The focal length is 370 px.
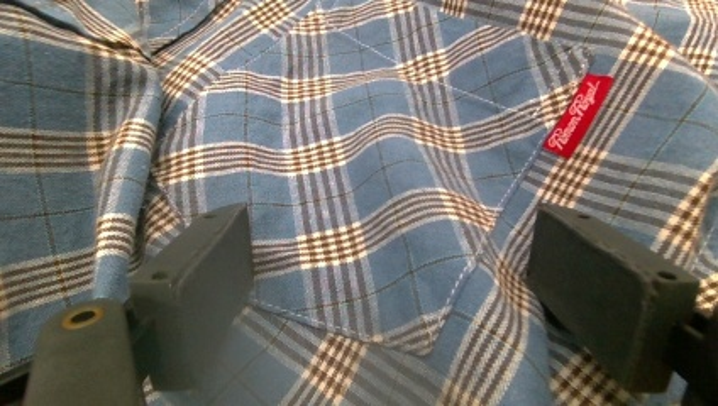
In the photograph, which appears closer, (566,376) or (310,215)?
(566,376)

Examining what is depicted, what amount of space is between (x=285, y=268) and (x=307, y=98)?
0.086m

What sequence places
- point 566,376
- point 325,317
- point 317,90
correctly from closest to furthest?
point 566,376, point 325,317, point 317,90

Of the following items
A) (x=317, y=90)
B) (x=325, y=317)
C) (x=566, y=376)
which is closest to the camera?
(x=566, y=376)

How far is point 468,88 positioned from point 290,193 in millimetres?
88

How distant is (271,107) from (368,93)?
0.043 meters

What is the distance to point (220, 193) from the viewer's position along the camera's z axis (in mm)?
127

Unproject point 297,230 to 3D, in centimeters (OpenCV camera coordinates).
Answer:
(-2.2, 1.0, 13.3)

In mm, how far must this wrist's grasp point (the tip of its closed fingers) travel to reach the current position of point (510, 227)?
45

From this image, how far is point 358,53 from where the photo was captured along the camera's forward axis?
0.573ft

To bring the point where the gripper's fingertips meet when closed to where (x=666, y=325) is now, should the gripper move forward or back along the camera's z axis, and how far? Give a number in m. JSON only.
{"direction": "back", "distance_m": 0.048}

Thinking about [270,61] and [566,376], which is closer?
[566,376]

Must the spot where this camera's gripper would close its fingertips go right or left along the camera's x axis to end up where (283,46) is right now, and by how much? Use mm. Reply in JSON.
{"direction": "left", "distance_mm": 45}

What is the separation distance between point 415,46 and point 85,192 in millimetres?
151

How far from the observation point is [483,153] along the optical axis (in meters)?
0.149

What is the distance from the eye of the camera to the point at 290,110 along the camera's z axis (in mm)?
163

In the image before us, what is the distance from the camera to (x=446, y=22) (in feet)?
0.553

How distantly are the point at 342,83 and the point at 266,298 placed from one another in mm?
104

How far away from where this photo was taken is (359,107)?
0.518 feet

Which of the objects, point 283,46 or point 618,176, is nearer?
point 618,176

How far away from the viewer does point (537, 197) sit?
0.439ft

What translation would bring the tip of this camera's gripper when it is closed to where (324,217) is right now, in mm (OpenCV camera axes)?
(-22, -1, 25)

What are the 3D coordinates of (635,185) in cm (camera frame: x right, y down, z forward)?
(9.3, -0.6, 12.2)

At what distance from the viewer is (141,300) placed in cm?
6.5

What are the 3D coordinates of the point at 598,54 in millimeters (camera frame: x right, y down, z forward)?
(94, -58, 142)

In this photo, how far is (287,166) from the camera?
5.87 inches
